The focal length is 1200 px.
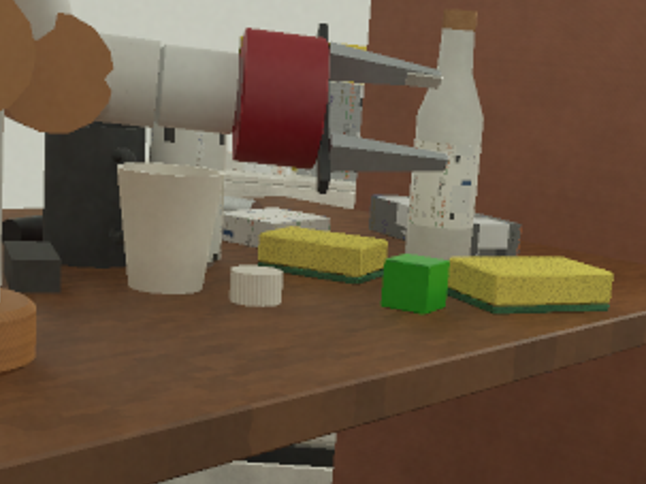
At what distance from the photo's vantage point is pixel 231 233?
1154 millimetres

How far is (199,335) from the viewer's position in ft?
2.548

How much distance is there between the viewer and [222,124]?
0.751 metres

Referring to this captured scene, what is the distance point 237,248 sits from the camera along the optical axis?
112.7 centimetres

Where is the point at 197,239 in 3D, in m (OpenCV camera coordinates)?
(-0.093, -0.001, 0.897)

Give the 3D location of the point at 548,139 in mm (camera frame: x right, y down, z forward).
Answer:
(278, -126, 1478)

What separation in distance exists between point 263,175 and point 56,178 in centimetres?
164.2

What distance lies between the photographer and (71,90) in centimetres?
72.1

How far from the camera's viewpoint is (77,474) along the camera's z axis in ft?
1.811

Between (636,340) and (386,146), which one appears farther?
(636,340)

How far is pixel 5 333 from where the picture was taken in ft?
2.121

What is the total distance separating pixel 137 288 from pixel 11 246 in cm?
9.9

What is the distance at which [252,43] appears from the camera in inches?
28.99

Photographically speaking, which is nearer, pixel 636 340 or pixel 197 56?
pixel 197 56

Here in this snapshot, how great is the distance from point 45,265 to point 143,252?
7.1 cm

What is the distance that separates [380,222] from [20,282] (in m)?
0.515
